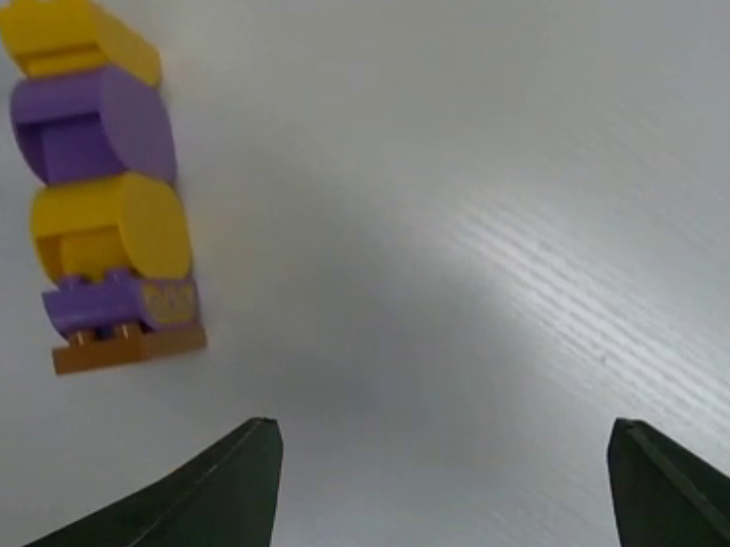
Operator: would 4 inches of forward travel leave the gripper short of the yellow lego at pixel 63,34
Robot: Yes.
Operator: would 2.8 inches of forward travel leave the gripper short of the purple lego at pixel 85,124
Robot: Yes.
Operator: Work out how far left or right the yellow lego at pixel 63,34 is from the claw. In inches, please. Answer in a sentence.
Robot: To be in line with the yellow lego at pixel 63,34, the fingertips should slide 5.0 inches left.
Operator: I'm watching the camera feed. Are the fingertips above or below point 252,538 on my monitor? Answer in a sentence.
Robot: In the photo, the fingertips are above point 252,538.
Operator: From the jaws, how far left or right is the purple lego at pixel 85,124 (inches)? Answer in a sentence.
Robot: The lateral offset of the purple lego at pixel 85,124 from the gripper fingertips is 4.8 inches left.
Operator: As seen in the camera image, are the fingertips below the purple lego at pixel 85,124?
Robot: Yes.
